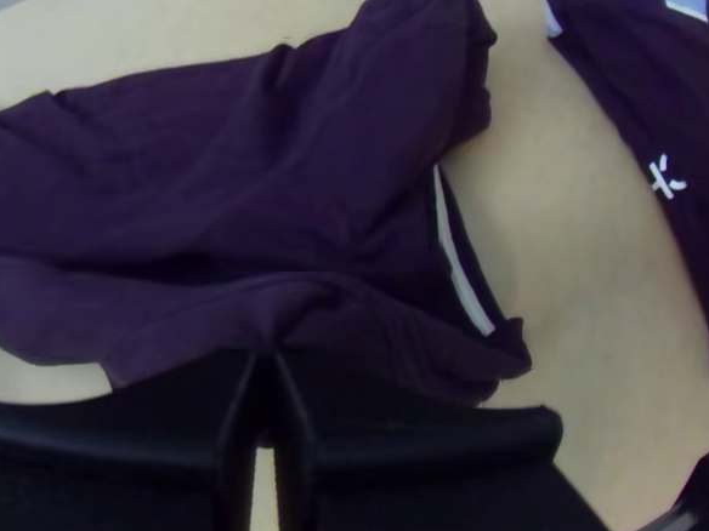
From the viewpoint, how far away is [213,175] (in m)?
0.22

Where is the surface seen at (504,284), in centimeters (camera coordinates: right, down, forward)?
(8.9, 1.2, 23.4)

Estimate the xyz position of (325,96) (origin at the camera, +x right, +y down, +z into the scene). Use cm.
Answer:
(-1.3, -9.2, 21.5)

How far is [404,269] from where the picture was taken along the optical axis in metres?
0.20

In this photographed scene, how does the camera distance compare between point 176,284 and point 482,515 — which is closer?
point 482,515

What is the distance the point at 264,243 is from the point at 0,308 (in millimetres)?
202

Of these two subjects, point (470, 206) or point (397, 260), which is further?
point (470, 206)

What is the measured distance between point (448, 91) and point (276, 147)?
0.10 m

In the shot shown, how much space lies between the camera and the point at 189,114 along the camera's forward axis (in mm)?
241

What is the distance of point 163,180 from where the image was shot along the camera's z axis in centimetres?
23.4

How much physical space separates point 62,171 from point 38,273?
0.08 meters

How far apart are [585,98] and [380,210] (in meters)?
0.19

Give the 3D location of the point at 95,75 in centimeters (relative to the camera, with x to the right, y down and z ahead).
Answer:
(-22.3, -17.0, 28.9)

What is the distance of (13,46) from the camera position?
31.6cm

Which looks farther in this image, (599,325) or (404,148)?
(599,325)

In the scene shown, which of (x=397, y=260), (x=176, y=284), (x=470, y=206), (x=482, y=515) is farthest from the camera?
(x=470, y=206)

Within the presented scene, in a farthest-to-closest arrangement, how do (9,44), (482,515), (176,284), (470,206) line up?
(9,44) > (470,206) > (176,284) > (482,515)

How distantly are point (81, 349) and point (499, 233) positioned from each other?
26.1 centimetres

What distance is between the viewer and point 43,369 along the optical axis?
24.2 centimetres

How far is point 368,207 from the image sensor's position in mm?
197

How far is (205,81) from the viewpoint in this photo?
0.839 ft

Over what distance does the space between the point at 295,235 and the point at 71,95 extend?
23.8cm

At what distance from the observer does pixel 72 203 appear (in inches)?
9.51
